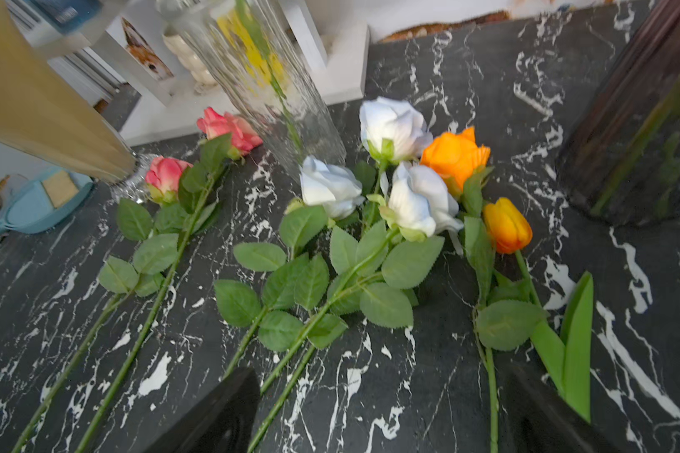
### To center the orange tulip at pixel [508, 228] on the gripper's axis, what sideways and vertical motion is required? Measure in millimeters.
Aligning the claw with the orange tulip at pixel [508, 228] in the gripper's own frame takes 103 millimeters right and 21 millimeters down.

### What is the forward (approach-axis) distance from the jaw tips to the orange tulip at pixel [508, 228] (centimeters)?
The orange tulip at pixel [508, 228] is 14.2 centimeters ahead.

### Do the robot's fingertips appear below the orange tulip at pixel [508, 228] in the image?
Yes.

